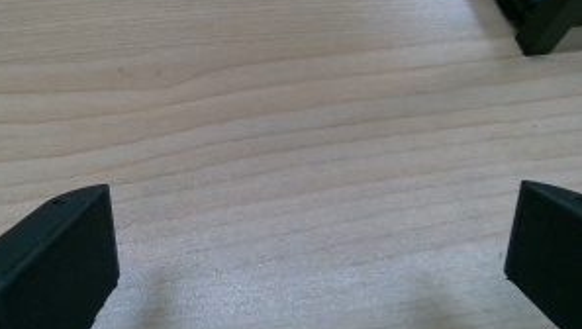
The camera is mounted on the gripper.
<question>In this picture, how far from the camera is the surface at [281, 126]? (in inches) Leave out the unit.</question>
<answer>4.4</answer>
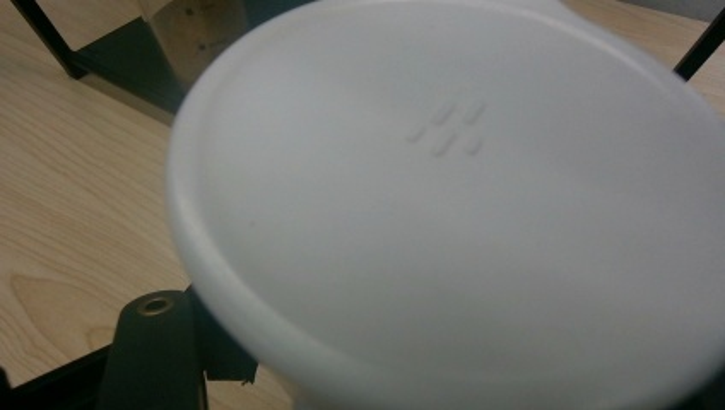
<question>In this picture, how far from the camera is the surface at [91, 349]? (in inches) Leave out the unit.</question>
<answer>5.9</answer>
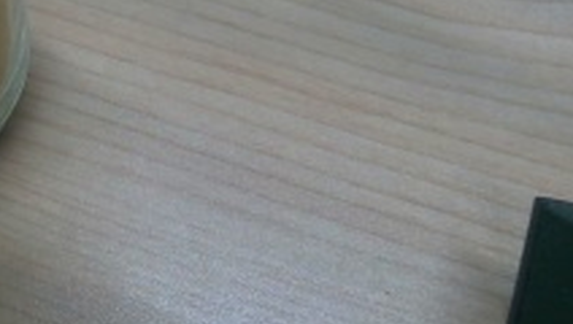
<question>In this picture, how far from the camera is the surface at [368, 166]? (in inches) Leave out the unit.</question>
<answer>3.7</answer>
